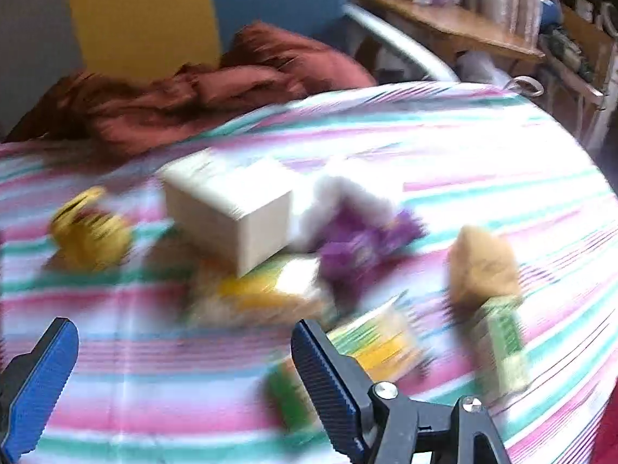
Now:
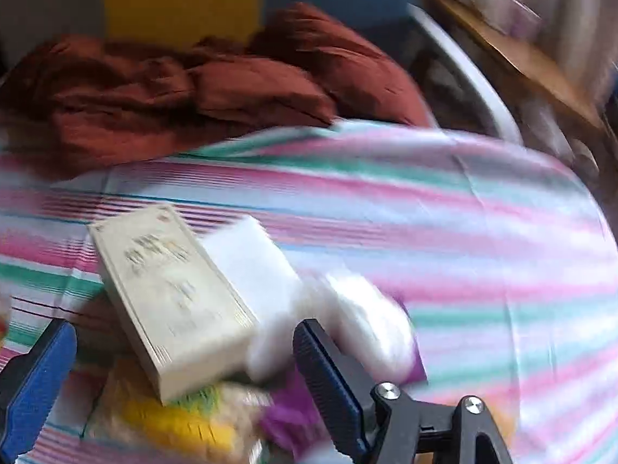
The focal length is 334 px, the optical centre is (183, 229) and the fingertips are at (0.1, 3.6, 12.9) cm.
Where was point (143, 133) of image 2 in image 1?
[165, 127]
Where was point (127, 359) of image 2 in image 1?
[207, 256]
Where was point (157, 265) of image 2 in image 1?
[217, 175]
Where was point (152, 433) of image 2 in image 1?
[243, 297]
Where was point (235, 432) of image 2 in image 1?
[303, 282]
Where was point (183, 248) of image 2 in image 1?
[230, 166]
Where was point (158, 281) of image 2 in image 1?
[221, 181]
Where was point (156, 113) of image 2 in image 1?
[172, 113]
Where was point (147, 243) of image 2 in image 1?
[203, 169]
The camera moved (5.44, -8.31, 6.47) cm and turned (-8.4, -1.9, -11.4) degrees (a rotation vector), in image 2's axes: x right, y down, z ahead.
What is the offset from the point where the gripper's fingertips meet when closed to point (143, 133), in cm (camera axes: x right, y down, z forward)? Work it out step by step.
Same point in image 1: (165, 127)
Lens distortion: small
With the camera's turn undone = (165, 127) rotated by (8.4, 1.9, 11.4) degrees = (202, 70)
Parallax in y = 70 - 133 = -63 px
Pixels from centre = 70 - 229 = -159 px
Depth = (focal length · move down - pixels from centre · move ahead) / parallax = (334 · (-8.31) - (-159) · 6.47) / (-63) = (-2775.54 - (-1028.73)) / (-63) = -1746.81 / (-63) = 27.7 cm
Right of the camera ≈ -3.5 cm
Down from the camera ≈ -8.3 cm
Offset = (right, down, depth) - fingertips = (-3.5, -8.3, 27.7) - (0.1, 3.6, 12.9) = (-3.6, -11.9, 14.8) cm
Is that point where the fingertips would close? no
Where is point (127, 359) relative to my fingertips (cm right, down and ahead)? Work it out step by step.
Same point in image 1: (207, 256)
Lens distortion: small
With the camera's turn undone = (207, 256) rotated by (8.4, 1.9, 11.4) degrees = (217, 213)
Parallax in y = 213 - 359 = -146 px
Pixels from centre = 213 - 229 = -16 px
Depth = (focal length · move down - pixels from centre · move ahead) / parallax = (334 · (-8.31) - (-16) · 6.47) / (-146) = (-2775.54 - (-103.52)) / (-146) = -2672.02 / (-146) = 18.3 cm
Right of the camera ≈ -3.3 cm
Down from the camera ≈ 7.6 cm
Offset = (right, down, depth) - fingertips = (-3.3, 7.6, 18.3) - (0.1, 3.6, 12.9) = (-3.4, 4.0, 5.4) cm
Is that point where the fingertips would close? no
